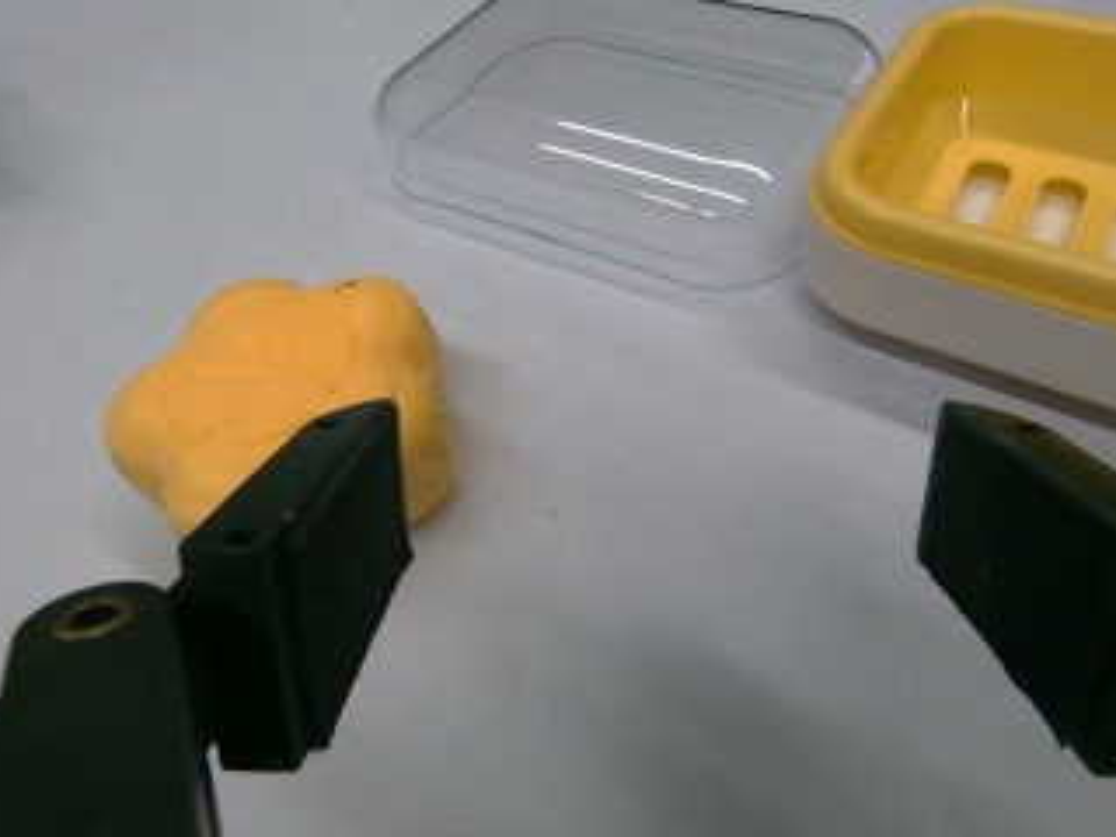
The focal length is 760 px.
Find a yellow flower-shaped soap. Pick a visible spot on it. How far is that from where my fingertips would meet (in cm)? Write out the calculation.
Where the fingertips would meet: pixel (658, 462), depth ≈ 11.2 cm
Yellow flower-shaped soap: pixel (287, 353), depth ≈ 14.0 cm
Forward = object depth − fingertip depth = 14.0 − 11.2 = 2.8 cm
Right of the fingertips ≈ -6.6 cm
Down from the fingertips ≈ -1.8 cm
Total distance = √(forward² + right² + down²) = √(2.8² + (-6.6)² + (-1.8)²) = 7.4 cm
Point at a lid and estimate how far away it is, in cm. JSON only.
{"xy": [608, 130], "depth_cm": 23.2}
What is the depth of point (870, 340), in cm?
17.2
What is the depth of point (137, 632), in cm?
6.1
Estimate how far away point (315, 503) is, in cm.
7.2
